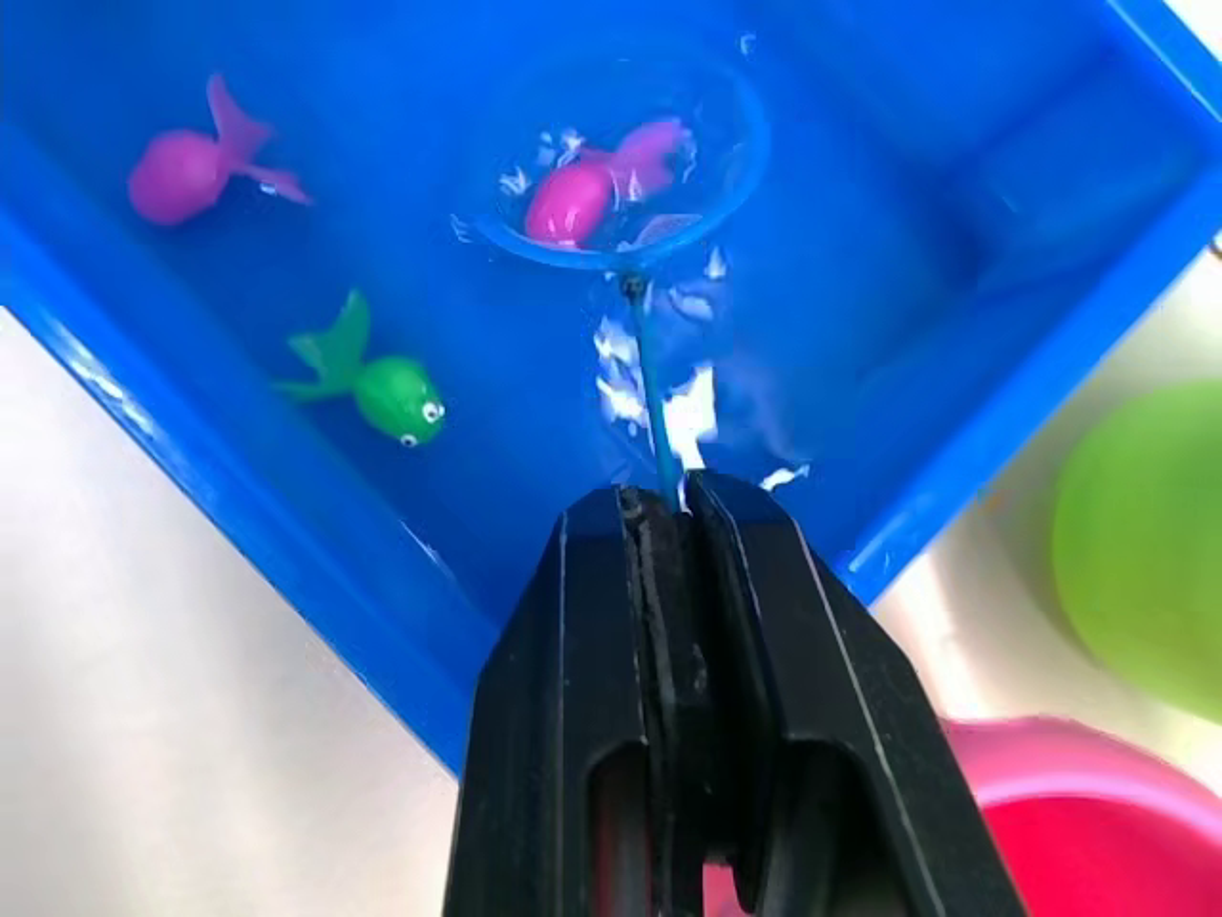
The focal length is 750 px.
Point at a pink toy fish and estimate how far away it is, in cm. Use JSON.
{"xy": [184, 170], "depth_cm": 15.5}
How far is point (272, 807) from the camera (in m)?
0.17
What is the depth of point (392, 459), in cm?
16.1
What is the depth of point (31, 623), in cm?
16.9
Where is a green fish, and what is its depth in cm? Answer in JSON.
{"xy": [392, 390], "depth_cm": 15.4}
